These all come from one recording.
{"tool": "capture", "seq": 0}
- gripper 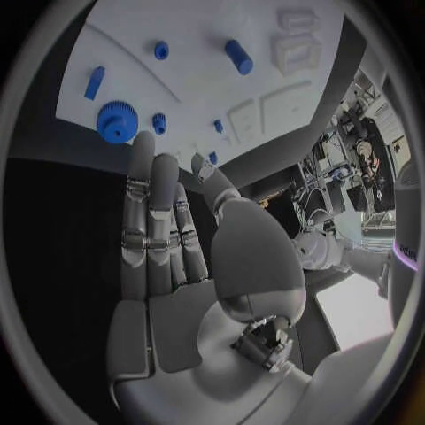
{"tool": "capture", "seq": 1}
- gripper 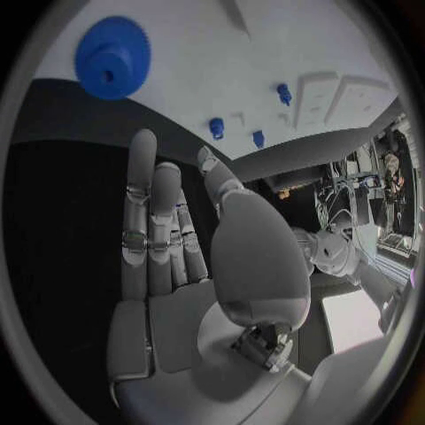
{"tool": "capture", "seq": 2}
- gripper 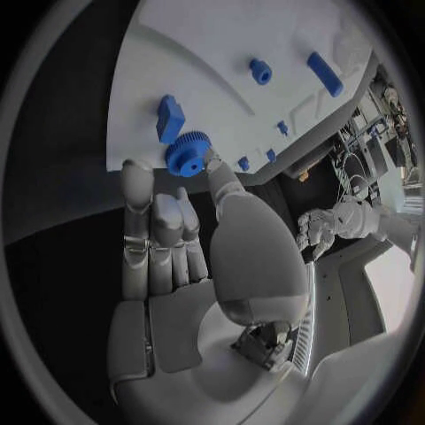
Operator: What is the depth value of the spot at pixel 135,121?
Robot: Roughly 7.5 centimeters.
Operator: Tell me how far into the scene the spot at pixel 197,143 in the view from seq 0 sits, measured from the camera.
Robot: 23.7 centimeters.
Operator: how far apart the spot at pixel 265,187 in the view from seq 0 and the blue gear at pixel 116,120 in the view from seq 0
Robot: Straight line: 156.1 centimeters.
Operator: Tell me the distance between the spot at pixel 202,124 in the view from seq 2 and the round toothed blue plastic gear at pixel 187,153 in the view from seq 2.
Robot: roughly 3.0 centimeters
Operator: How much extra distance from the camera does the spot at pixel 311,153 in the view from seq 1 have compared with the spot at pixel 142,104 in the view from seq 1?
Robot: The gap is 20.8 centimeters.
